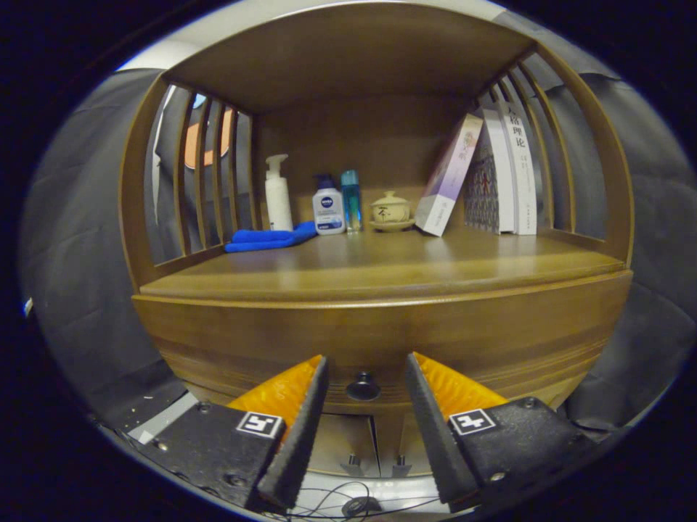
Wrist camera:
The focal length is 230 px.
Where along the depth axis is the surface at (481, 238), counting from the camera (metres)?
About 0.280 m.
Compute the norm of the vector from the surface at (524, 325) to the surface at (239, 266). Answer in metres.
About 0.291 m.
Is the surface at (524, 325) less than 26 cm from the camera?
Yes.
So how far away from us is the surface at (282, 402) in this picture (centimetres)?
About 8.6 cm.
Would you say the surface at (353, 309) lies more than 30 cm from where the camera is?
No.
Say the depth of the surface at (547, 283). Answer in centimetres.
About 12.5 cm.
